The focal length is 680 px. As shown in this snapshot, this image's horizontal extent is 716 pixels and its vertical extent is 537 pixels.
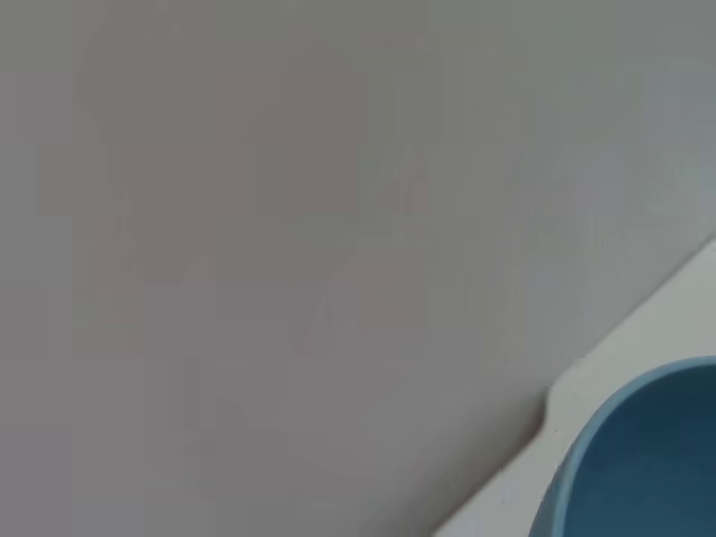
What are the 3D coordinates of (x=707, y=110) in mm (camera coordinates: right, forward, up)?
(276, 532, 125)

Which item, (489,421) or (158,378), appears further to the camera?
(489,421)

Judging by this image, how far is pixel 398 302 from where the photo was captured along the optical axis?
14.40 inches

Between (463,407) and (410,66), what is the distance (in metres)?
0.20

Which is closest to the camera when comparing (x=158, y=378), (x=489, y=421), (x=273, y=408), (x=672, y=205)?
(x=158, y=378)

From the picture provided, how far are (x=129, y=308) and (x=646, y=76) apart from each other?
0.38m

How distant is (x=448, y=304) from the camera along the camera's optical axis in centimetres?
39.0

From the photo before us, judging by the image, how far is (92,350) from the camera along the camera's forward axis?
269mm

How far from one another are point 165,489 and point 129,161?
14.3cm

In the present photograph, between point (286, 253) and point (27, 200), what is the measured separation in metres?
0.11

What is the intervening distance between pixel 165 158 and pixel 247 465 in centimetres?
15.0

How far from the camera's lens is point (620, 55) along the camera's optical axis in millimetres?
445

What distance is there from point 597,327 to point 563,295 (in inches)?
2.20

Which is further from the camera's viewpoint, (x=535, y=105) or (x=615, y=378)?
(x=615, y=378)

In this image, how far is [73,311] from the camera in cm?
26.2

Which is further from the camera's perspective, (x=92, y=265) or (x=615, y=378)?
(x=615, y=378)

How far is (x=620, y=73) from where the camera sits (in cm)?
44.9

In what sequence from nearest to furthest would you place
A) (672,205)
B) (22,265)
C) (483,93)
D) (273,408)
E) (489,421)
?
(22,265) → (273,408) → (483,93) → (489,421) → (672,205)

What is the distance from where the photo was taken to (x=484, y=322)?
414 mm

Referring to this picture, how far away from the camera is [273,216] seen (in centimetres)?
30.7

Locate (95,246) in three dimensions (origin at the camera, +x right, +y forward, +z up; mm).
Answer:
(-97, 262, 9)

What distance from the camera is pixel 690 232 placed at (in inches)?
21.87

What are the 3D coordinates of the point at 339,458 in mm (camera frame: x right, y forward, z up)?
(-6, 361, -99)
